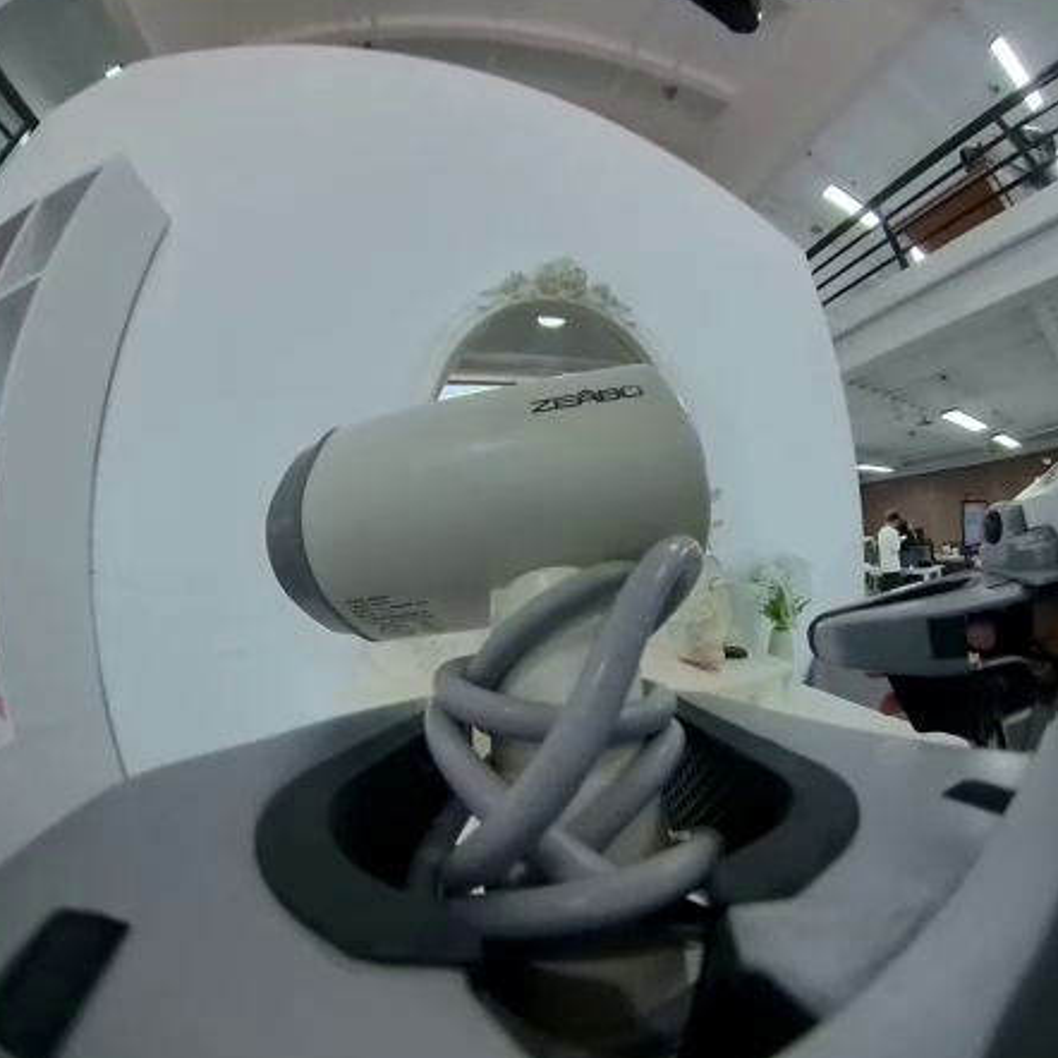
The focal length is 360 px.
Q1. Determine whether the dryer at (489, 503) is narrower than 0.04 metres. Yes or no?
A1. No.

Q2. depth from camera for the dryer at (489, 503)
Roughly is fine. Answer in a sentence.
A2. The depth of the dryer at (489, 503) is 10 centimetres.

